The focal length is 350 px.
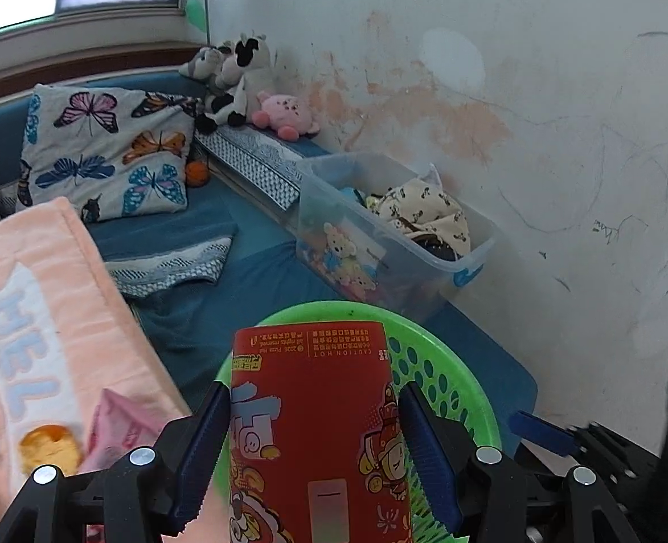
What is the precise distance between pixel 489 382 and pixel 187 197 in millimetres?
998

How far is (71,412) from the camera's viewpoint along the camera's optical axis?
0.656 feet

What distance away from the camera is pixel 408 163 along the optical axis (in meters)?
0.92

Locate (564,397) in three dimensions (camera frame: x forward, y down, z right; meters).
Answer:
(0.754, 0.322, 0.631)

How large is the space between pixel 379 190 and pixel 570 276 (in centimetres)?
56.2

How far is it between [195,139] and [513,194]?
1030mm

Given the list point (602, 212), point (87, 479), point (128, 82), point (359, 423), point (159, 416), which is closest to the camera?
point (87, 479)

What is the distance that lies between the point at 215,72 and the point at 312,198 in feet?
2.43

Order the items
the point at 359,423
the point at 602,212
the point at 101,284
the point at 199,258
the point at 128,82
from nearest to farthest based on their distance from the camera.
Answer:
the point at 359,423 → the point at 101,284 → the point at 602,212 → the point at 199,258 → the point at 128,82

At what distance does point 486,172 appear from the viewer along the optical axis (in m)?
0.78

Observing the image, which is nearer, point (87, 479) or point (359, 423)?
point (87, 479)

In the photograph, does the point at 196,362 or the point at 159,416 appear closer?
the point at 159,416

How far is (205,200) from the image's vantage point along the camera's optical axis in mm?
1034

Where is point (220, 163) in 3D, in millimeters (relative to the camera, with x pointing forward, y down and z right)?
(1116, -373, -380)

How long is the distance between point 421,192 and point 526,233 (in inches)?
11.00

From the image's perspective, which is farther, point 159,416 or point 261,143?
point 261,143

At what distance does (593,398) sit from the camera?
691 mm

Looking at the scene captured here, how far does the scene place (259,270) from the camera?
0.84m

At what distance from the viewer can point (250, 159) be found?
1018 mm

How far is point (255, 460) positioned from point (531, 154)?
82.6 cm

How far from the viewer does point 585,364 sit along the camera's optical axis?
69.8cm

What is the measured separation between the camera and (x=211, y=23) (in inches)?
48.66

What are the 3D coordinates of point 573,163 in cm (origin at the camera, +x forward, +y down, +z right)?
(61.5, -24.8, 52.8)
